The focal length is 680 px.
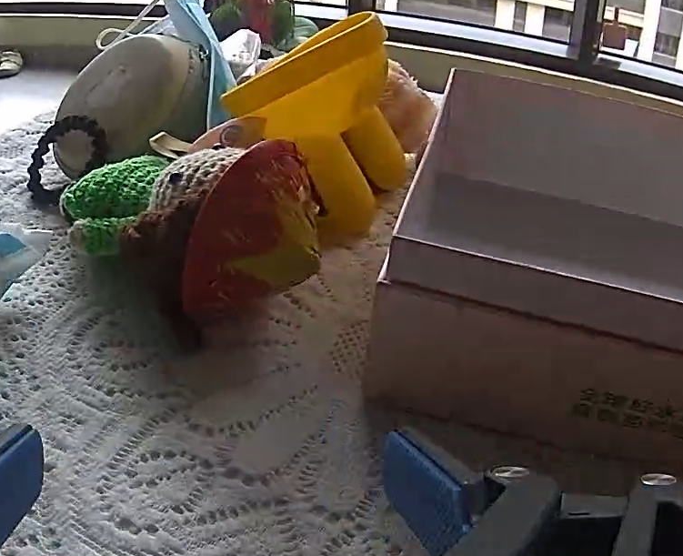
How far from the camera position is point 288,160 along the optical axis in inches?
9.76

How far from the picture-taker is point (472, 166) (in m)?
0.381

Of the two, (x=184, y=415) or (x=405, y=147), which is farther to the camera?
(x=405, y=147)

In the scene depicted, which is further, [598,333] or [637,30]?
[637,30]

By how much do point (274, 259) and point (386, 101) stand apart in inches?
6.43

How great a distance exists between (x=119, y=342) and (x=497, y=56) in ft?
5.882

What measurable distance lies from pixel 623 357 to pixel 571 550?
123 millimetres

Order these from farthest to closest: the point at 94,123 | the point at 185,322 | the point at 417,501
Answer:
the point at 94,123
the point at 185,322
the point at 417,501

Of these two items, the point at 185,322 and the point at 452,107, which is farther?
the point at 452,107

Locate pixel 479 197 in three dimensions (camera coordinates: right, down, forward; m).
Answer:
(0.078, -0.044, 0.370)

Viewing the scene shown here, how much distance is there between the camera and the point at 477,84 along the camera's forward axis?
35.5 centimetres

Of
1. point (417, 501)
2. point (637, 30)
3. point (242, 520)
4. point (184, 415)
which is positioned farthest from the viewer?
point (637, 30)

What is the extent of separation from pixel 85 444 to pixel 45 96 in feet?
6.491

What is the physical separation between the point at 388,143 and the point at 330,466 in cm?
18.9

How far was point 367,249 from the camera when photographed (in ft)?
1.049

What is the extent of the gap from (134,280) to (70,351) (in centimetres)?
5.1

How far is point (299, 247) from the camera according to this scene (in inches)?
9.61

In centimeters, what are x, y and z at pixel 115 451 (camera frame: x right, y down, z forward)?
(-7.4, 5.8, 21.1)

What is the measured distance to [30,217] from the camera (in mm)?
325

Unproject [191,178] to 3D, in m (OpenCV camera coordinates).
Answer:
(-0.055, -0.037, 0.243)

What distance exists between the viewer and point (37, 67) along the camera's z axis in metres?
2.107

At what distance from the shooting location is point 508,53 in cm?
181.7

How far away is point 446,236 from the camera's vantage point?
334mm
